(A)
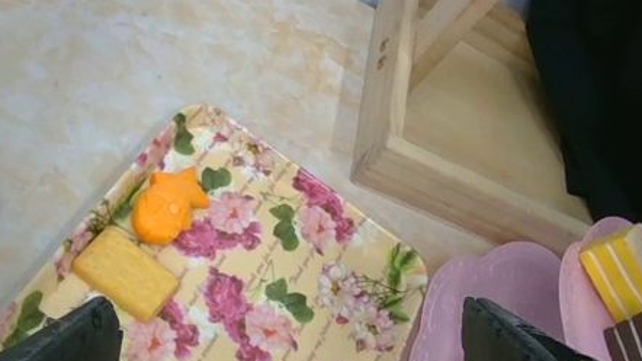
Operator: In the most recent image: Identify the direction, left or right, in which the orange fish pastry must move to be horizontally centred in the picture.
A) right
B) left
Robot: A
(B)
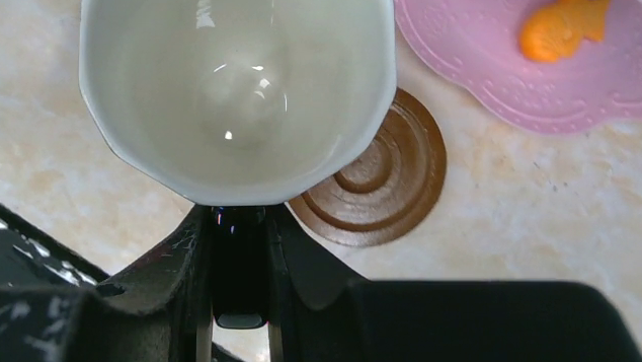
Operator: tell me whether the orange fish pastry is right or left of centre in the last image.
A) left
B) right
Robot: B
